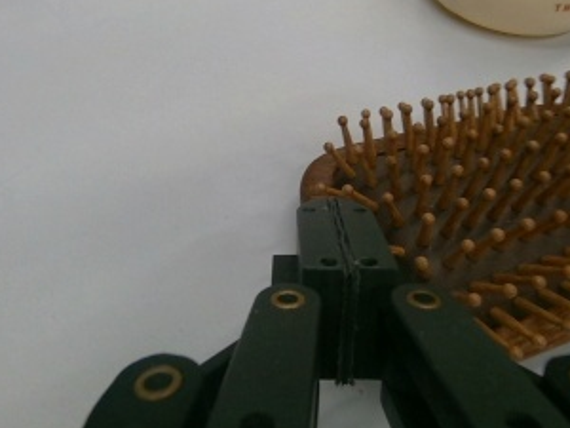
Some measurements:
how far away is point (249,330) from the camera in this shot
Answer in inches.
2.5
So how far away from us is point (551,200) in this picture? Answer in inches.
4.8
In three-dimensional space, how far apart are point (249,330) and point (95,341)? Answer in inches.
2.9
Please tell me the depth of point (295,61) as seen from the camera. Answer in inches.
7.8
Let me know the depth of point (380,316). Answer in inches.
3.0
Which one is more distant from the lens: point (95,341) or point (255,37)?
point (255,37)
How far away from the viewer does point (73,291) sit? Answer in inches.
5.0
